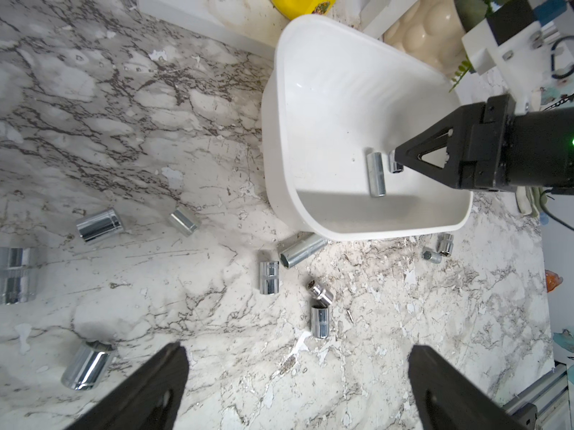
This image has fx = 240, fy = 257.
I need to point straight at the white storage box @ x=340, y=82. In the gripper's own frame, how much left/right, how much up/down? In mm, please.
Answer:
46 mm to the right, then 94 mm up
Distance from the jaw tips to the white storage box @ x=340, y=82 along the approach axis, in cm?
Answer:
22.4 cm
